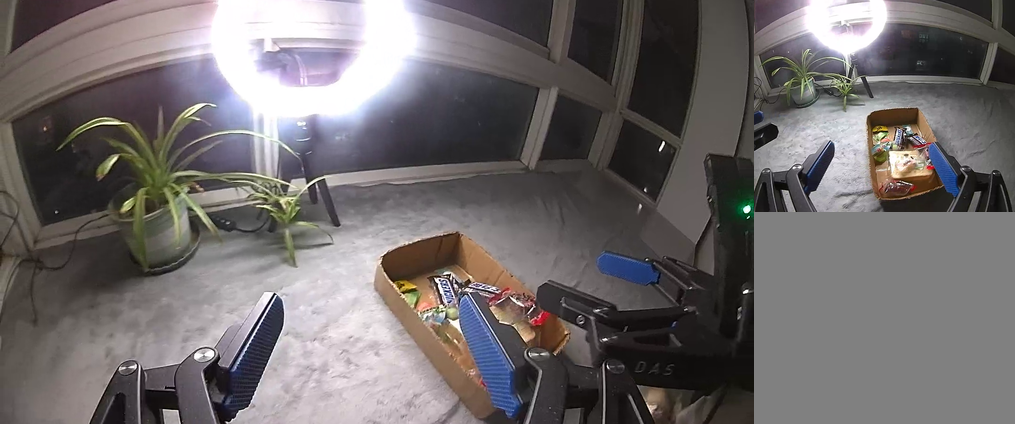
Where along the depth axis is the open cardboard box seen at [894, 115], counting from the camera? ~0.404 meters
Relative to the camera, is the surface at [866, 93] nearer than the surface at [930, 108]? no
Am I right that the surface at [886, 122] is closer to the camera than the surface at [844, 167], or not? no
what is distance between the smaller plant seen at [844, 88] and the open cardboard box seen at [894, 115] ~0.225 meters
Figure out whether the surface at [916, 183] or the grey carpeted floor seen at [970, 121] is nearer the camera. the surface at [916, 183]
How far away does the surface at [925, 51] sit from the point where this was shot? ~0.592 meters
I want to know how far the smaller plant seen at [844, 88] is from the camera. ~0.474 meters
